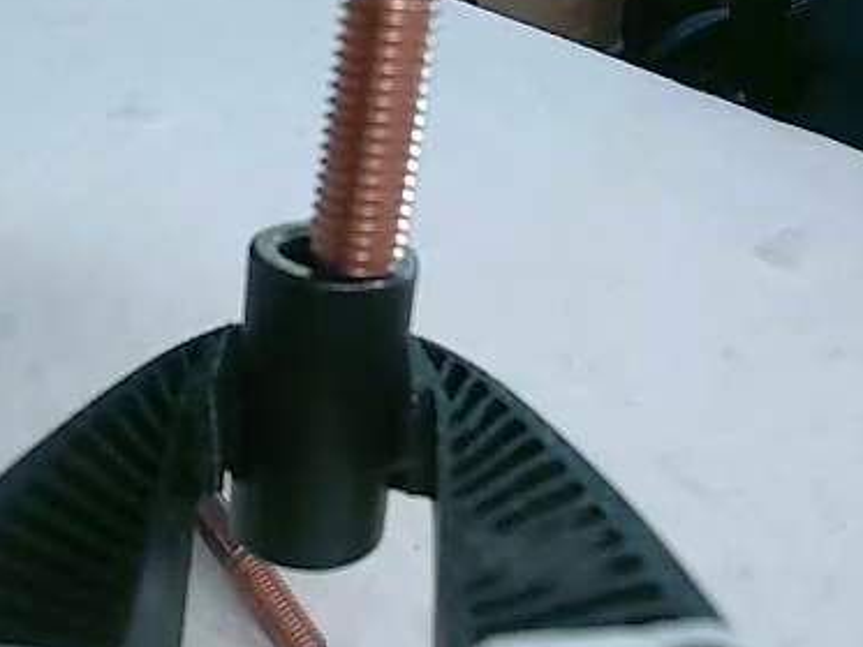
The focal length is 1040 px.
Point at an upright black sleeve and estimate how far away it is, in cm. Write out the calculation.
Position in the image: (320, 419)
Opposite edges: (225, 383), (410, 414)
Span in pixels = √((410 - 225)² + (414 - 383)²) = 188 px
Real span ≈ 2.2 cm
Distance from the camera = focal length × real span / span in pixels = 1040 × 2.2 / 188 = 12.2 cm
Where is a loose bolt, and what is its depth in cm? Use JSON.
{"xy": [260, 592], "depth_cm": 23.4}
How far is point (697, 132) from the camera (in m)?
0.46
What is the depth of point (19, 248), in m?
0.35
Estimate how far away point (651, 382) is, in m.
0.31
